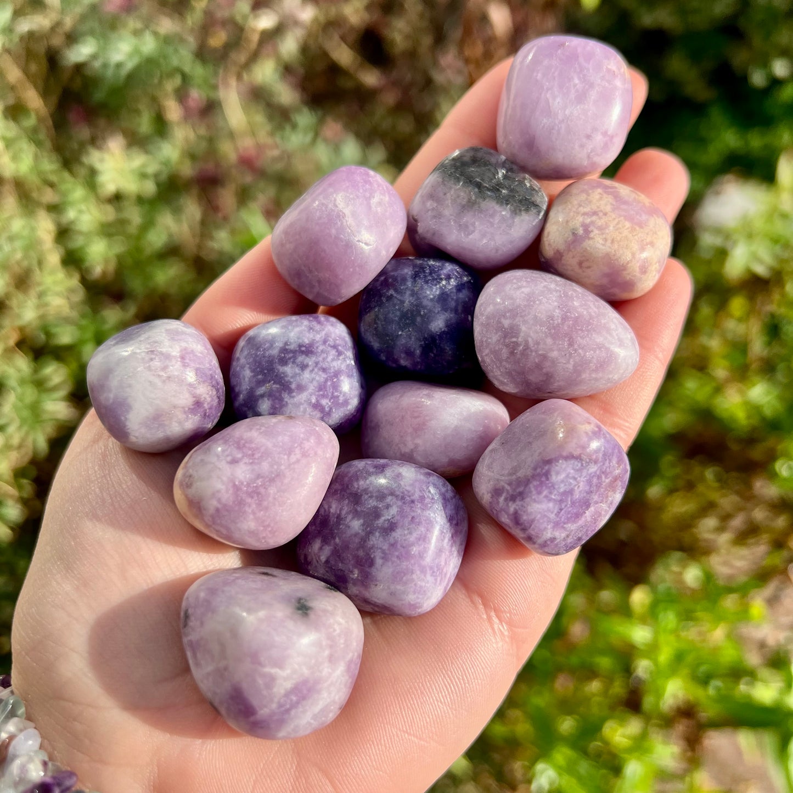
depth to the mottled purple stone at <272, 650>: 15 centimeters
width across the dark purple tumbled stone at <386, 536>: 2 centimeters
